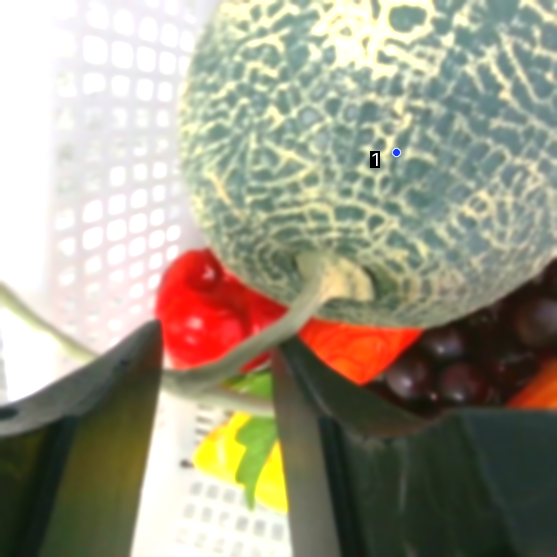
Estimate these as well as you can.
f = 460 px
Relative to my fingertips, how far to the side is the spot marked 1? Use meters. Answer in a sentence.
With respect to the gripper tips, the lateral displacement of the spot marked 1 is 0.040 m right.
